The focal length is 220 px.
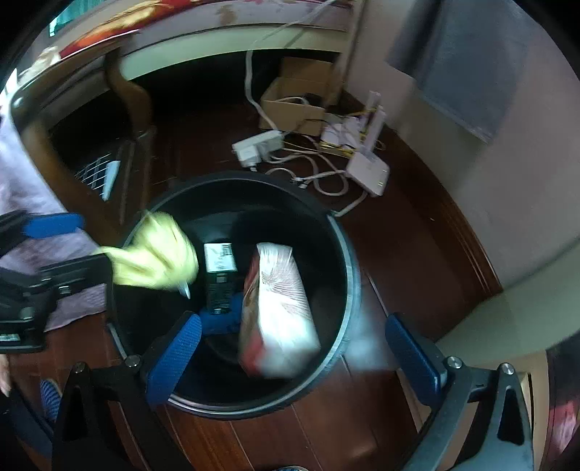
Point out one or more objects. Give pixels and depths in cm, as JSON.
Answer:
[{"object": "crumpled yellow wad", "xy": [156, 257], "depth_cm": 19.5}, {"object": "small printed box", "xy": [219, 268], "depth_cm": 26.2}]

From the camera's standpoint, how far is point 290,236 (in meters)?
0.279

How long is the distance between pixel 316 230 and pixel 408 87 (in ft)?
2.039

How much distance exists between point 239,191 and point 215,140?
50.5 centimetres

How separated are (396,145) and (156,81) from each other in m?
0.885

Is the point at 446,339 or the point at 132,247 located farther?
the point at 446,339

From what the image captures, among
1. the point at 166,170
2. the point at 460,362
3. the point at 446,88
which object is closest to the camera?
the point at 460,362

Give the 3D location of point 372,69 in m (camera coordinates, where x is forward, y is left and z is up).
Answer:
(0.557, -0.282, 0.642)

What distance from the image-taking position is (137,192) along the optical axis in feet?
1.288

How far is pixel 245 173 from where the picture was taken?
23.2 cm

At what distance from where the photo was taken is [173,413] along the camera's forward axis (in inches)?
11.44

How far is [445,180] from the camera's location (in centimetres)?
49.9

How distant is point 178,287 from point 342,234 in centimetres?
18.4

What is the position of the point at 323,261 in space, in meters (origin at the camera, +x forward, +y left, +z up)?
(0.239, -0.033, -0.012)

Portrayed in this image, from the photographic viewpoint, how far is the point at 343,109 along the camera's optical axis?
757 mm

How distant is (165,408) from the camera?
29.2 cm

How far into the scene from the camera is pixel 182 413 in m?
0.294

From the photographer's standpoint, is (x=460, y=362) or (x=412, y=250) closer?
(x=460, y=362)
